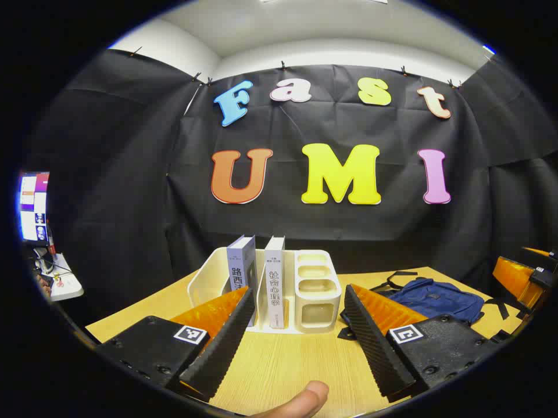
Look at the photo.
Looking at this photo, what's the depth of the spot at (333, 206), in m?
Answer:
0.727 meters
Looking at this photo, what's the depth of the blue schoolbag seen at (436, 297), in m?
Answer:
0.277 meters
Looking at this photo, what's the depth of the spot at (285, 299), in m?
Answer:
0.490 meters
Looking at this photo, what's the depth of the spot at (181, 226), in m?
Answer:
0.855 meters
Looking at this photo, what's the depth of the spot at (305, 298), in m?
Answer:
0.309 meters
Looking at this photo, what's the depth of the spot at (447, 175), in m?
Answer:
0.571 meters
